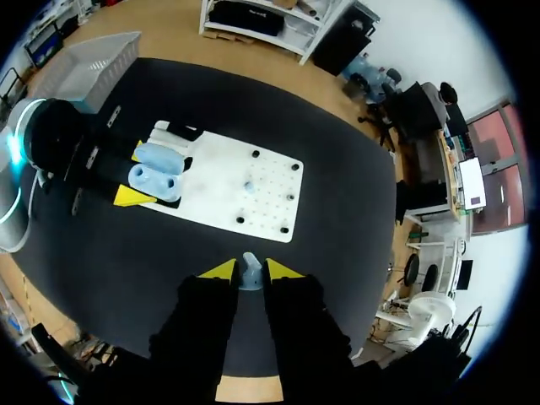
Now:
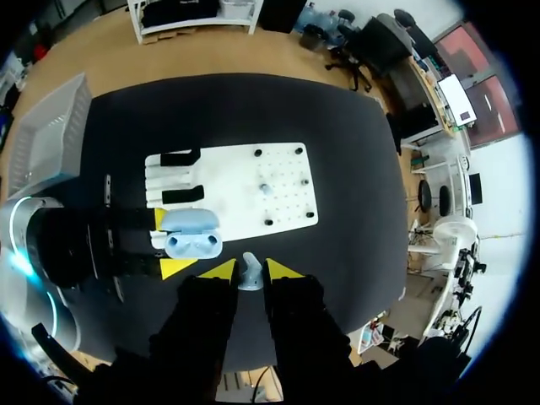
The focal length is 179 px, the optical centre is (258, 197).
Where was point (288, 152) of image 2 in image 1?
[284, 164]
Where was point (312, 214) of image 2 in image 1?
[287, 231]
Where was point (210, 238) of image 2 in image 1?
[169, 181]
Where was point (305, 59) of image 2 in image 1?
[342, 105]
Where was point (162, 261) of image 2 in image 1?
[121, 186]
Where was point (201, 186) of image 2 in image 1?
[190, 158]
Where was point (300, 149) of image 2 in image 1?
[297, 166]
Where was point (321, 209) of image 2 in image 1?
[298, 230]
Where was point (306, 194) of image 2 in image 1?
[288, 210]
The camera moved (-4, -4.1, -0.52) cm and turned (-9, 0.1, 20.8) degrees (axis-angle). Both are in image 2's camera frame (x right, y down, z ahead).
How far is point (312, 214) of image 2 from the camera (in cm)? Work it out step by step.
Match in image 1: (287, 231)
Lens distortion: small
With the camera's turn undone = (287, 231) rotated by (9, -0.1, -20.8) degrees = (291, 191)
Disparity in y = 191 - 214 = -23 px
Pixels from centre = 191 - 197 = -6 px
Depth = (focal length × move down - pixels from centre × move ahead) / disparity = (179 × (-4.1) - (-6) × (-0.52)) / (-23) = (-733.9 - 3.12) / (-23) = -737.02 / (-23) = 32.0 cm
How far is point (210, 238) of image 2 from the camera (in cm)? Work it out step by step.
Match in image 1: (169, 181)
Lens distortion: too large to triangulate
Depth by eye ≈ 14.5 cm
